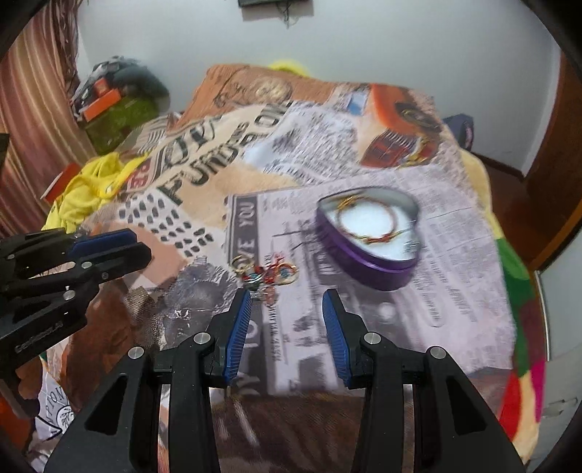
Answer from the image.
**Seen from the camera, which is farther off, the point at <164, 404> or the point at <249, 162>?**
The point at <249, 162>.

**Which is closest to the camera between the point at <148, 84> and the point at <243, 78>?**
The point at <243, 78>.

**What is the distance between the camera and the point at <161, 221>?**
21.1 cm.

